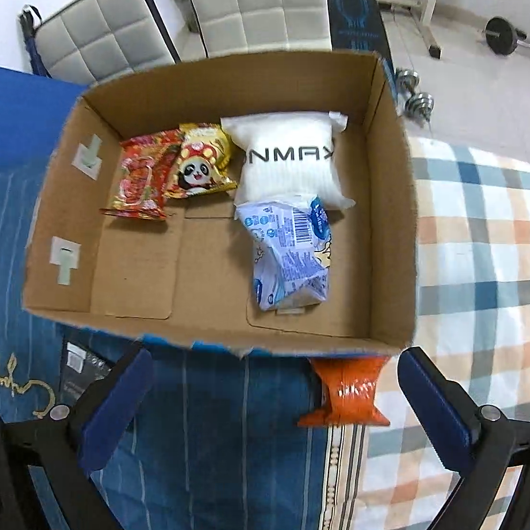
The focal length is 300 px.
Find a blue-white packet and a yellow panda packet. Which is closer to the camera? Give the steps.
Blue-white packet: pixel (293, 240), depth ~ 23.0 cm
Yellow panda packet: pixel (198, 171), depth ~ 29.0 cm
Depths: 23.0 < 29.0
Closer to the camera: blue-white packet
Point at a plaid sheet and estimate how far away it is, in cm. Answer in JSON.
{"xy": [496, 261], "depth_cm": 25.9}
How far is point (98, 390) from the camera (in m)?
0.072
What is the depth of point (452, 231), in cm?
27.3
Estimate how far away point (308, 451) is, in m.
0.255
